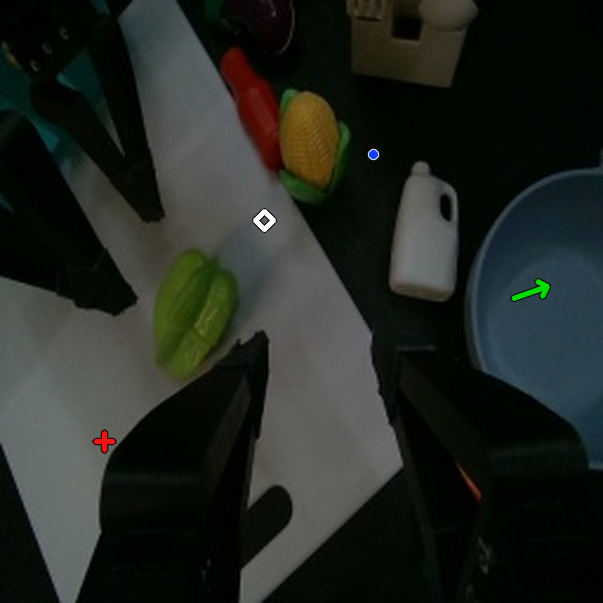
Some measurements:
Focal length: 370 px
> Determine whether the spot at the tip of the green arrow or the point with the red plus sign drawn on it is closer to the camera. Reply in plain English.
It's the spot at the tip of the green arrow.
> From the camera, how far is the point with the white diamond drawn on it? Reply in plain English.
Its depth is about 27.0cm.
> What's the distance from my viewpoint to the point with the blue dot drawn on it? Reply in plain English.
About 26.4cm.
